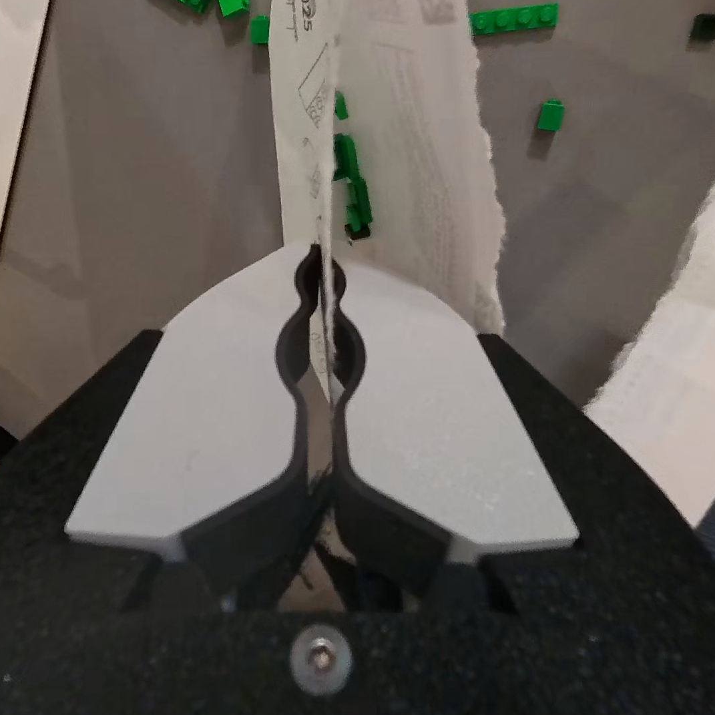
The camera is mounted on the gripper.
Which object has the greater depth, the grey table located at [125, 130] or the surface at [73, 340]?
A) the grey table located at [125, 130]
B) the surface at [73, 340]
Answer: B)
How far off is the surface at [573, 15] from whoever took this picture?
A) 26 inches
B) 8 inches
C) 49 inches
D) 14 inches
Answer: B)
Is the surface at [358, 111] more in the foreground than the surface at [278, 200]?
A) No
B) Yes
Answer: B)
Can you tell me which is farther away, the surface at [19, 55] or the surface at [432, 333]?
A) the surface at [432, 333]
B) the surface at [19, 55]
Answer: B)
Estimate how far the surface at [358, 111] lies from the grey table located at [125, 130] in the physical scene.
A) 8 inches
B) 35 inches
C) 4 inches
D) 16 inches
Answer: A)
The surface at [278, 200] and the surface at [73, 340]: distance?
A) 6 inches
B) 11 inches
Answer: A)
What distance separates the surface at [328, 328] from the camera?
A) 7 inches
B) 3 inches
C) 9 inches
D) 5 inches
Answer: D)
